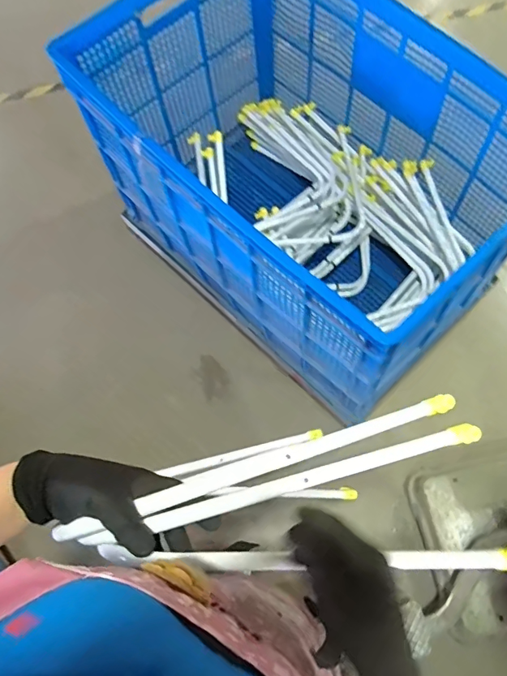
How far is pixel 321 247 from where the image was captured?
5.004 feet

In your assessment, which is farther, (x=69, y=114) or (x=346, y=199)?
(x=69, y=114)

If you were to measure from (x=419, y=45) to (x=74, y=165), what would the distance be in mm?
1690

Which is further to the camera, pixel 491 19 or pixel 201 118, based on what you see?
pixel 491 19

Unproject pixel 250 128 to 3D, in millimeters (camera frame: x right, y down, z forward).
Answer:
(6, -707, 1811)

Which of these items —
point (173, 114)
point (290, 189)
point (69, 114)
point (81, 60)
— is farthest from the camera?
point (69, 114)

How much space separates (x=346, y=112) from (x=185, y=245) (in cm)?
69.4

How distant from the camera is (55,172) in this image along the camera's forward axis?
2.453 meters

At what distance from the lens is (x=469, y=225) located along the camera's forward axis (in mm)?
1441

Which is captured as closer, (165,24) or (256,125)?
(165,24)

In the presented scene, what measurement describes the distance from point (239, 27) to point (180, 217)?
683 mm

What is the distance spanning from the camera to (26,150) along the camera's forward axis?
7.788 ft

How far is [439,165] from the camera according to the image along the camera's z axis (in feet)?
4.641

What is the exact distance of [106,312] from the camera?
188.4cm

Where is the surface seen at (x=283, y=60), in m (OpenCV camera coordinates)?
(0.116, -0.876, 1.706)

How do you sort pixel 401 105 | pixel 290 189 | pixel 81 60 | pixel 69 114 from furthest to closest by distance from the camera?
pixel 69 114 → pixel 290 189 → pixel 401 105 → pixel 81 60

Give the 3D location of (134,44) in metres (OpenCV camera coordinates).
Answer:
(-0.288, -0.723, 1.384)

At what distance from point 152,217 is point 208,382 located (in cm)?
52.5

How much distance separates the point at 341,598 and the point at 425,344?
104.3 centimetres

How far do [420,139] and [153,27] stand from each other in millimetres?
770

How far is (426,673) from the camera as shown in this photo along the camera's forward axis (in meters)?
1.203

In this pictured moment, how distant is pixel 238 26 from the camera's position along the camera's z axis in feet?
5.241

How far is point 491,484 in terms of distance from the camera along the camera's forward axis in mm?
1235
